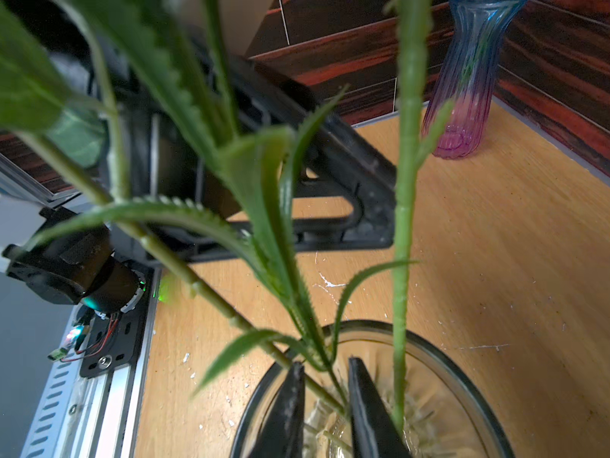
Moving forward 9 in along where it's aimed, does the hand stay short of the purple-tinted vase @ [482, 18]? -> Yes.
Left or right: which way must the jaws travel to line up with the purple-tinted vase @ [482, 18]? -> Right.
